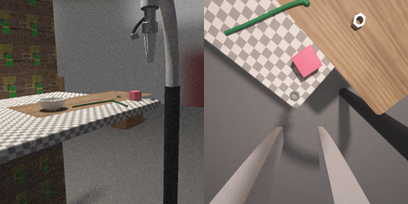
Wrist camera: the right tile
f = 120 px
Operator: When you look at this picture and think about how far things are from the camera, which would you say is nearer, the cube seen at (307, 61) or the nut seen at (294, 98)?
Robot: the cube
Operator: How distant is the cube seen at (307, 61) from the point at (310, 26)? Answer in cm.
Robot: 7.3 cm
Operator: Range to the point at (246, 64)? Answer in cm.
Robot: 24.4 cm
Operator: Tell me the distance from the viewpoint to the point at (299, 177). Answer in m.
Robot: 1.486 m
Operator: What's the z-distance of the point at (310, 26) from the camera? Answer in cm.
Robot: 22.3 cm
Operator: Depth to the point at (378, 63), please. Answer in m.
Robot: 0.243 m
